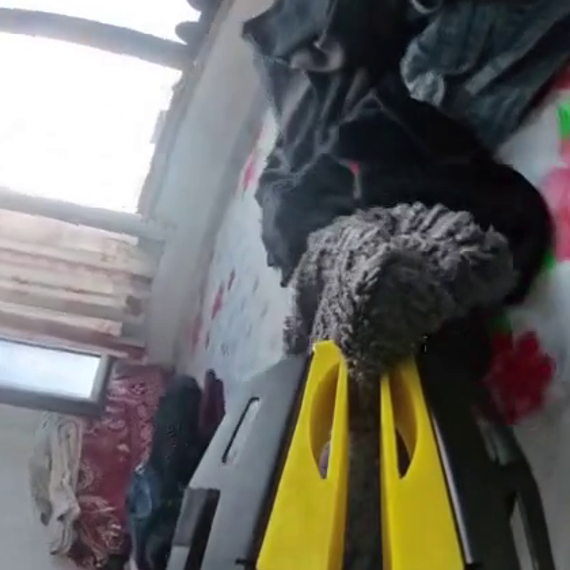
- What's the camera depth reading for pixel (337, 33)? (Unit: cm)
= 50
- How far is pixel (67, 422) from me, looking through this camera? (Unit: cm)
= 216
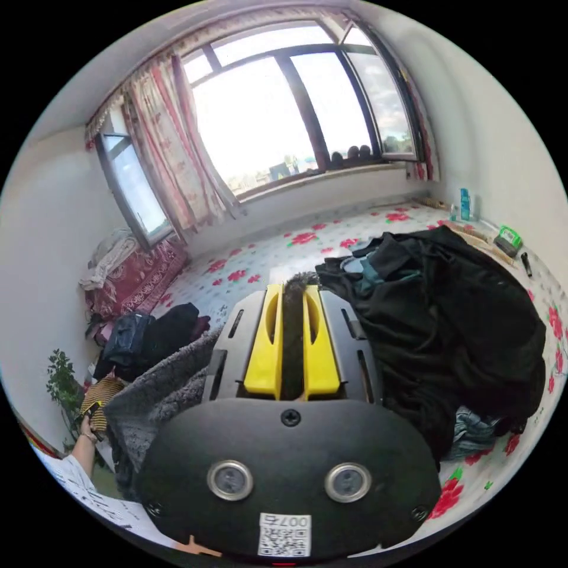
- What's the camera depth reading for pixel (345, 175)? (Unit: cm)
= 148
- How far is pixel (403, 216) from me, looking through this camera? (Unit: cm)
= 125
